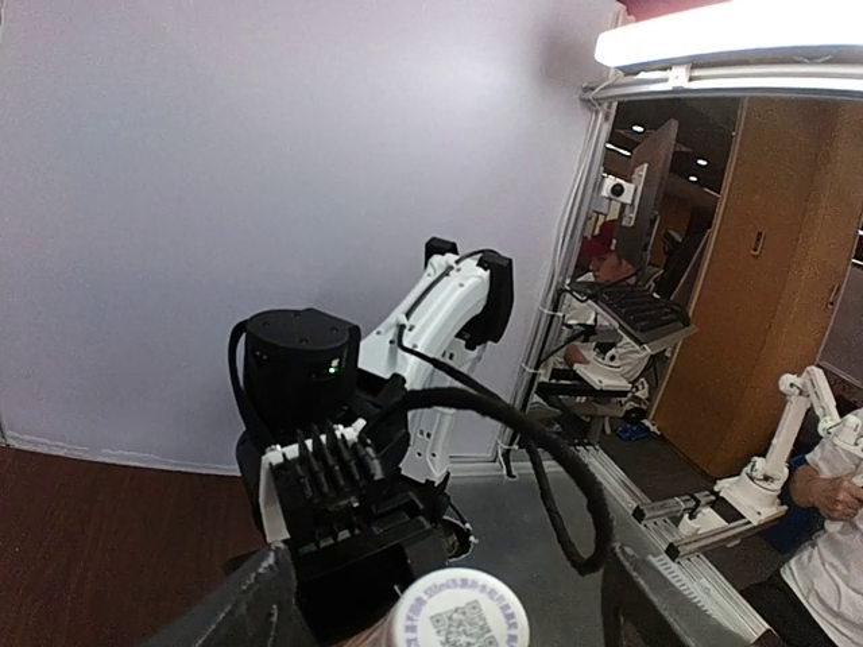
Prompt: Report fingertip-to-white cap range. (Unit: cm) Answer in JSON.
Response: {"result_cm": 1.3}

